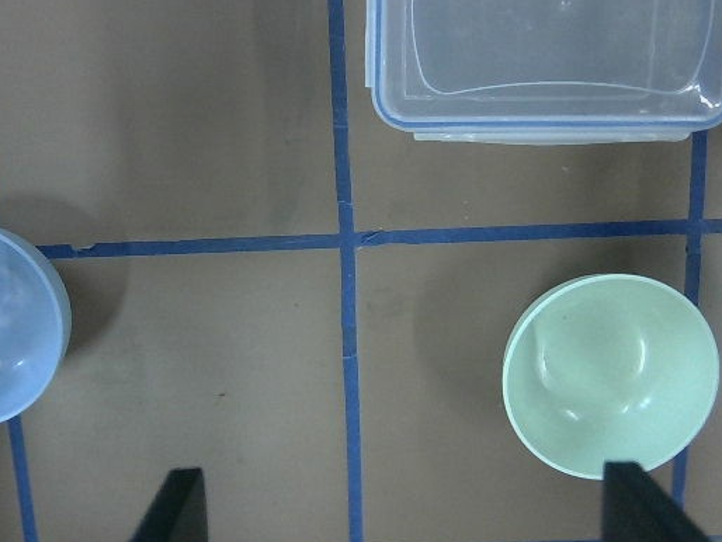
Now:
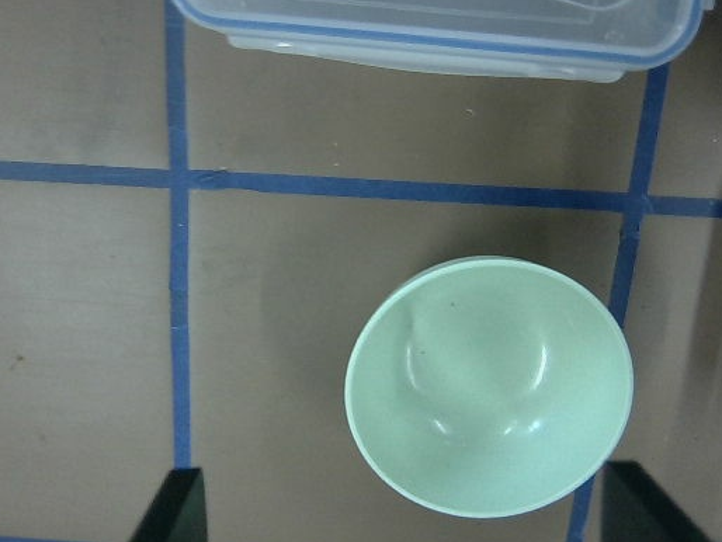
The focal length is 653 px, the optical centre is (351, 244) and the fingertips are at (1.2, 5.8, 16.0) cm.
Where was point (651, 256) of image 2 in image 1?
[711, 265]
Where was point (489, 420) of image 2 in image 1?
[605, 405]
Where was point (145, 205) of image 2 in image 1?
[321, 262]
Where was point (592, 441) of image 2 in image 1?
[690, 412]
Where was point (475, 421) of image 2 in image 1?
[594, 408]
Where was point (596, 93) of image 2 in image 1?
[657, 147]
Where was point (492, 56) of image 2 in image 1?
[599, 131]
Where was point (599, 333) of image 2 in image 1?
[686, 326]
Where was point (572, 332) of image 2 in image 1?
[663, 328]
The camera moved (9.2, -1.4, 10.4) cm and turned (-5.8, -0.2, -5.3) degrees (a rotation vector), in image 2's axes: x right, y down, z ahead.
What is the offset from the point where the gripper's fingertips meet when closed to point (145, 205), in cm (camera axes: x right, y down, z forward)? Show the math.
In image 1: (321, 262)
Lens distortion: small
Corrected for the turn = (321, 262) rotated by (5.8, 0.2, 5.3) degrees = (325, 193)
Shift in x = 325 - 145 = 180 px
Pixels from centre = 325 - 351 = -26 px
Depth = (focal length × move right - pixels from centre × move ahead) / shift = (653 × 9.2 - (-26) × 10.4) / 180 = (6007.6 - (-270.4)) / 180 = 6278 / 180 = 34.9 cm
Right of the camera = (x - centre x) × depth / focal length = (145 - 351) × 34.9 / 653 = -11.0 cm
Down from the camera = (y - centre y) × depth / focal length = (205 - 244) × 34.9 / 653 = -2.1 cm
From the fingertips = (right, down, depth) - fingertips = (-11.0, -2.1, 34.9) - (1.2, 5.8, 16.0) = (-12.2, -7.9, 18.9) cm
Between the fingers? no
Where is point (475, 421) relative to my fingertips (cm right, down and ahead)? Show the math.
In image 1: (594, 408)
Lens distortion: small
Corrected for the turn = (594, 408) rotated by (5.8, 0.2, 5.3) degrees = (578, 361)
Shift in x = 578 - 475 = 103 px
Pixels from centre = 578 - 351 = 227 px
Depth = (focal length × move right - pixels from centre × move ahead) / shift = (653 × 9.2 - 227 × 10.4) / 103 = (6007.6 - 2360.8) / 103 = 3646.8 / 103 = 35.4 cm
Right of the camera = (x - centre x) × depth / focal length = (475 - 351) × 35.4 / 653 = 6.7 cm
Down from the camera = (y - centre y) × depth / focal length = (421 - 244) × 35.4 / 653 = 9.6 cm
From the fingertips = (right, down, depth) - fingertips = (6.7, 9.6, 35.4) - (1.2, 5.8, 16.0) = (5.5, 3.8, 19.4) cm
Between the fingers? no
